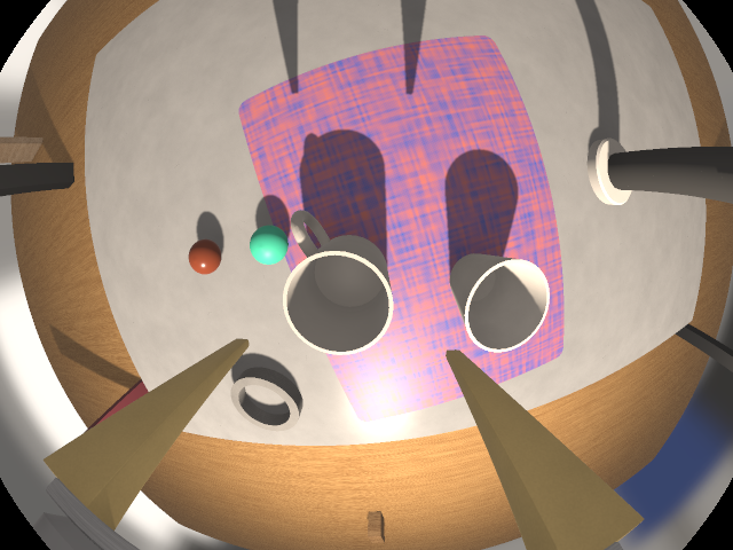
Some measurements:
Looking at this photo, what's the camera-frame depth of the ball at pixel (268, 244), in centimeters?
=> Around 23.0 centimeters.
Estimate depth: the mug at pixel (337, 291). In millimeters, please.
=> Around 275 millimeters.
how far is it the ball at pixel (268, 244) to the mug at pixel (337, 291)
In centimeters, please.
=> Around 8.8 centimeters.
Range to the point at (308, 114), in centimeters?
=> Around 23.1 centimeters.
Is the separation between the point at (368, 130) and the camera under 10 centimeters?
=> No.
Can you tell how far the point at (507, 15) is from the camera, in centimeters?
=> Around 17.8 centimeters.
